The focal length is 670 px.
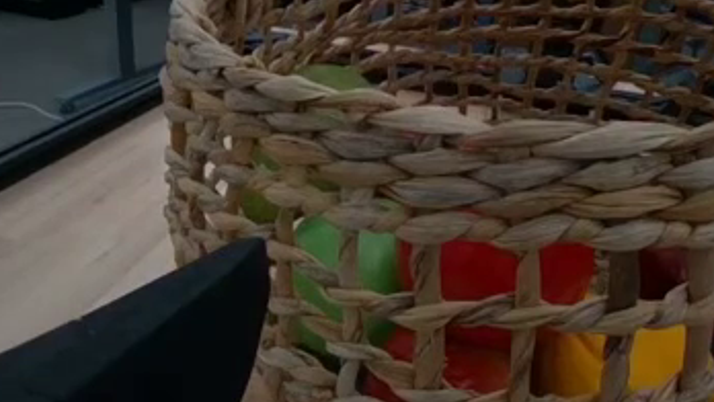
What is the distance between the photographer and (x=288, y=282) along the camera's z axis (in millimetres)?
199

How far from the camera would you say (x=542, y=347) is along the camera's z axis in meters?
0.17

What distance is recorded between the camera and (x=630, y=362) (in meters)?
0.17

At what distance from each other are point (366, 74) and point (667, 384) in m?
0.25

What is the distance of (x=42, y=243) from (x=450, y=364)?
0.34 metres

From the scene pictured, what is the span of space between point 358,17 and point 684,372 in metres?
0.24

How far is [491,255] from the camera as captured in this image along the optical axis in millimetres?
172

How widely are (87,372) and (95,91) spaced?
3.62 metres

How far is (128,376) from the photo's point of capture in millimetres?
72

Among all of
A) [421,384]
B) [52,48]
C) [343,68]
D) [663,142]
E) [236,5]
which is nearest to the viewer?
[663,142]

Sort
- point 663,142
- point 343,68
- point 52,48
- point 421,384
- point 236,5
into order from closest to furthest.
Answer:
point 663,142 → point 421,384 → point 236,5 → point 343,68 → point 52,48

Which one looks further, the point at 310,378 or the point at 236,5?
the point at 236,5

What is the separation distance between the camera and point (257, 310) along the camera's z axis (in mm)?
105

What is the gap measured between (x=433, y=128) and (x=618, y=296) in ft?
0.20

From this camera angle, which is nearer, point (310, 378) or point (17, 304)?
point (310, 378)

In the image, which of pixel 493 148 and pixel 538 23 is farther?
pixel 538 23

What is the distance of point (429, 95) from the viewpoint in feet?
1.24

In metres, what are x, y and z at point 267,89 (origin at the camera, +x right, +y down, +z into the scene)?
(-0.022, -0.028, 0.171)

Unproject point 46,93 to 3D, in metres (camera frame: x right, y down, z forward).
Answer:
(-1.462, -0.521, 3.356)

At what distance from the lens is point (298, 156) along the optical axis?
0.568 ft

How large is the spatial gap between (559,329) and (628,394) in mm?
29

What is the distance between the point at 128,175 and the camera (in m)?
0.53

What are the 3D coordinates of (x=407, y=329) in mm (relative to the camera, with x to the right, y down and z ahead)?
(15, 36, 191)
